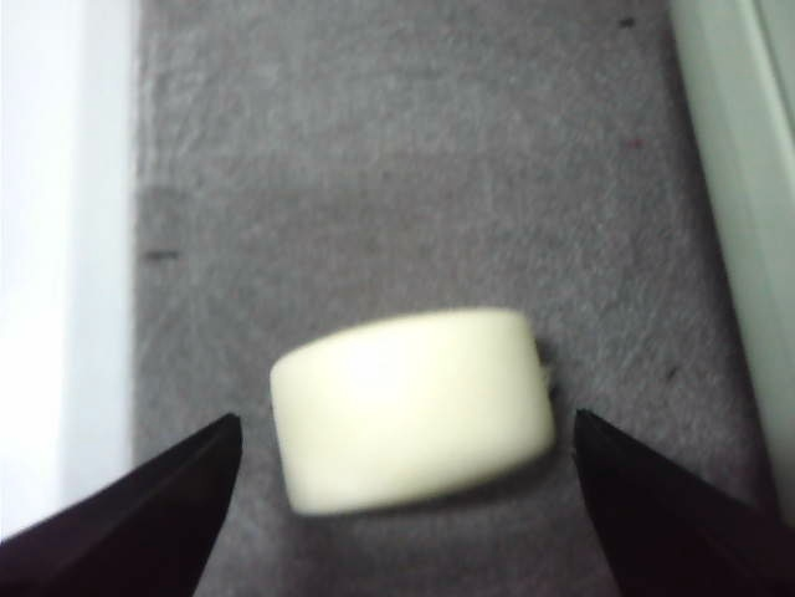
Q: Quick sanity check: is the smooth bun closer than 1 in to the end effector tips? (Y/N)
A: Y
